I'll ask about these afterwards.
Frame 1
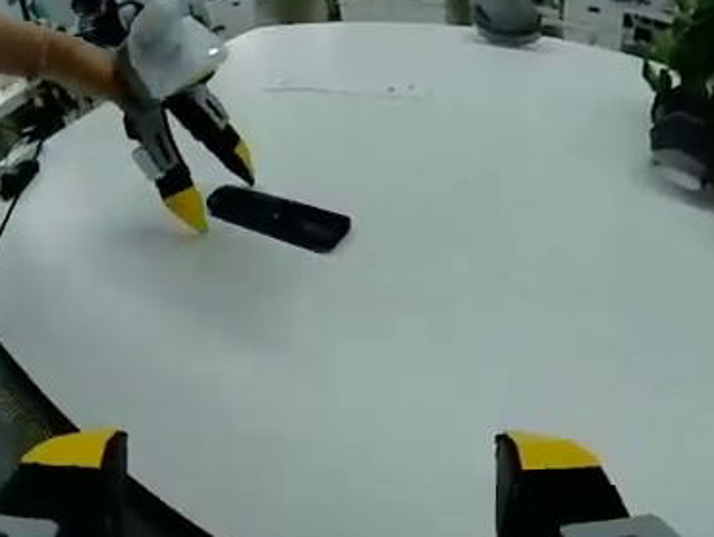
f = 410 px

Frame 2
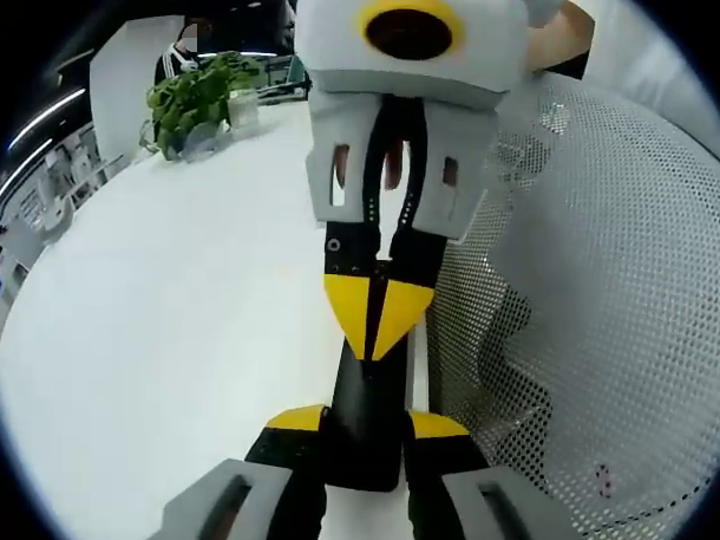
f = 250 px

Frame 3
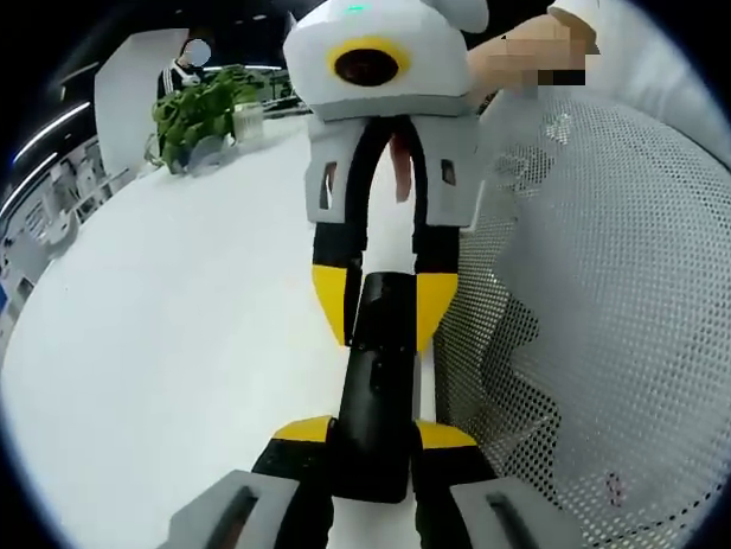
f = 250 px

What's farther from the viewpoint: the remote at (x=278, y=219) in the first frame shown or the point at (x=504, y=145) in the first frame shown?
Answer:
I'd go with the point at (x=504, y=145) in the first frame shown.
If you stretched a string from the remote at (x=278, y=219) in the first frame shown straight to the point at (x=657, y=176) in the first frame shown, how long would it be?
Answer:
It's about 45.2 centimetres.
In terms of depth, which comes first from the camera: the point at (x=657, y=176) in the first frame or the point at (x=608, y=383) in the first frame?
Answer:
The point at (x=608, y=383) in the first frame.
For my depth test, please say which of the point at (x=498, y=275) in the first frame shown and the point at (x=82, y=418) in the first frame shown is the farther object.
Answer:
The point at (x=498, y=275) in the first frame shown lies farther out.
